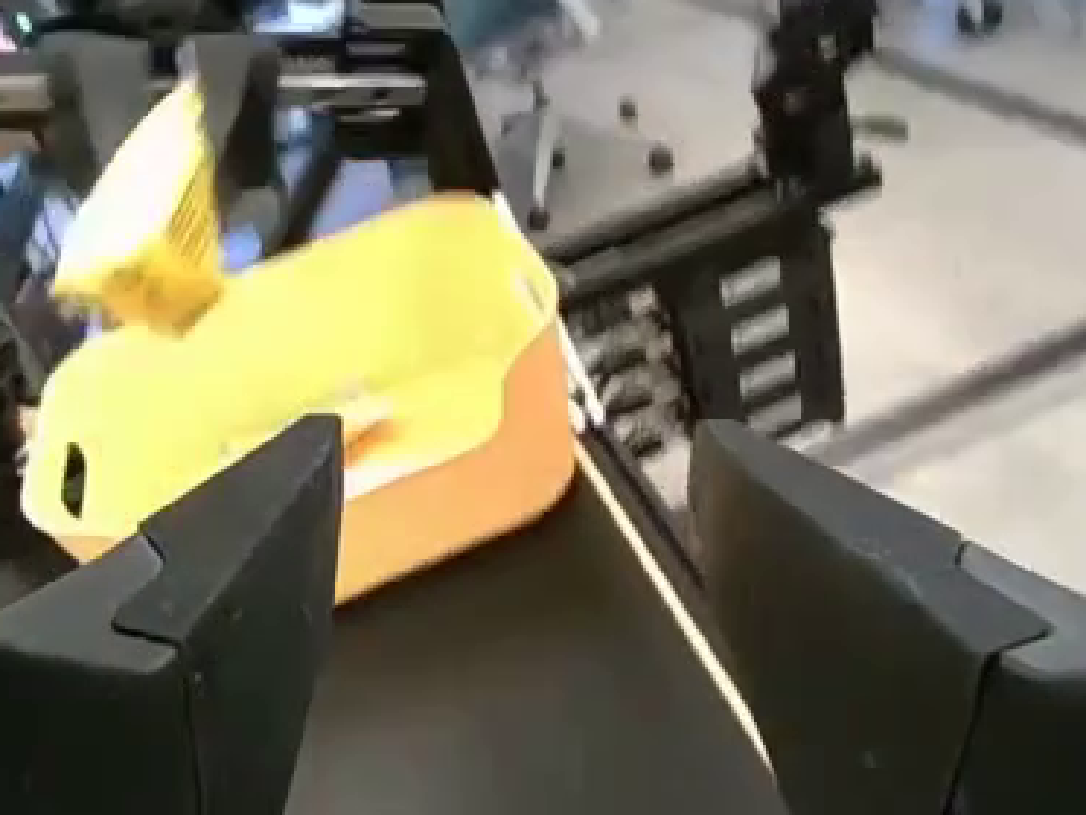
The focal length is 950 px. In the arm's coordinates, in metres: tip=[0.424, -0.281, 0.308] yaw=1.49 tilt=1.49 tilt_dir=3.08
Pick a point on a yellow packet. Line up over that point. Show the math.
Yellow packet: at (141, 275)
Going straight down, the gripper lands: below the picture
Gap right in the picture ~ -0.085 m
Gap up in the picture ~ 0.116 m
Picture right, in the arm's axes = (cos(yaw), sin(yaw)) = (cos(1.49), sin(1.49)) = (0.081, 0.997)
Picture up, in the arm's axes = (-sin(yaw), cos(yaw)) = (-0.997, 0.081)
Move = gap right * picture right + gap up * picture up = -0.085 * (0.081, 0.997) + 0.116 * (-0.997, 0.081) = (-0.123, -0.075) m
Target = tip + move = (0.424, -0.281) + (-0.123, -0.075) = (0.301, -0.356) m
Distance to move = sqrt((-0.123)**2 + (-0.075)**2) = 0.144 m
Lined up already (within 0.02 m)? 0.144 >= 0.02, so no
